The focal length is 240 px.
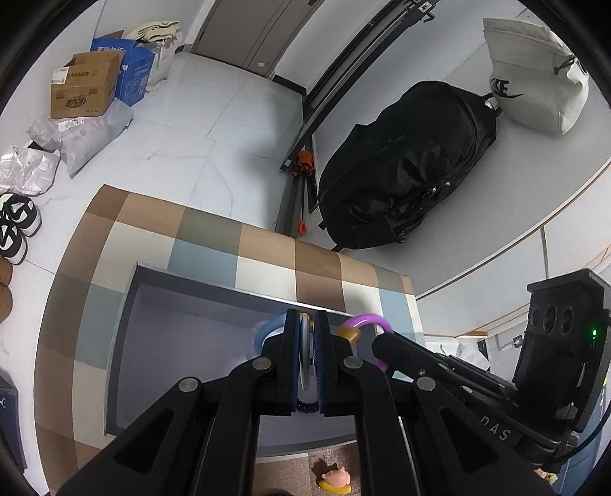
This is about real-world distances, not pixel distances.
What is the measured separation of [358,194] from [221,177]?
603mm

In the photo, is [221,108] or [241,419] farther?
[221,108]

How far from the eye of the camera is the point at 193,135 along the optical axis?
0.855 metres

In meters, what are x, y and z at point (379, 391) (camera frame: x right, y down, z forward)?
(0.023, 0.040, 0.062)

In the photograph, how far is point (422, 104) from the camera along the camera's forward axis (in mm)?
346

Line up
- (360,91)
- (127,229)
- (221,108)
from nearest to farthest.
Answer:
(127,229), (360,91), (221,108)

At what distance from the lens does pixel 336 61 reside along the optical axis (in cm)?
143.5

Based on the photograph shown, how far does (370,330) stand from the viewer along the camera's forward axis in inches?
7.24

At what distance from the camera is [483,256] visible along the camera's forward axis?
33.7 centimetres

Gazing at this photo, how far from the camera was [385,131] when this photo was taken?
414 mm

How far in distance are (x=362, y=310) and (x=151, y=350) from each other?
0.228 metres

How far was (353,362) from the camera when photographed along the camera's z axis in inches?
3.07

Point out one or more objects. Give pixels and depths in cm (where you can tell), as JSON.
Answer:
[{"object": "black backpack", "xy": [412, 160], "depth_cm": 35.3}, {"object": "white Nike bag", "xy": [535, 76]}, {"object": "checkered tablecloth", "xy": [214, 237], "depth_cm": 21.5}, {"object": "light blue ring", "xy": [267, 330]}, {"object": "pale blue-white bangle", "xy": [304, 355]}, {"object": "grey open box", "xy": [130, 305], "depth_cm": 10.7}]

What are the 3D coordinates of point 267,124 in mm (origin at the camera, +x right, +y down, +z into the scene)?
(-220, -811, 1223)

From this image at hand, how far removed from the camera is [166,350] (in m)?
0.142

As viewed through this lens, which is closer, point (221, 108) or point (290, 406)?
point (290, 406)

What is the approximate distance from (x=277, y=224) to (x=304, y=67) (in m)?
1.826

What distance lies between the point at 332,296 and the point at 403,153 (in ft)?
0.955
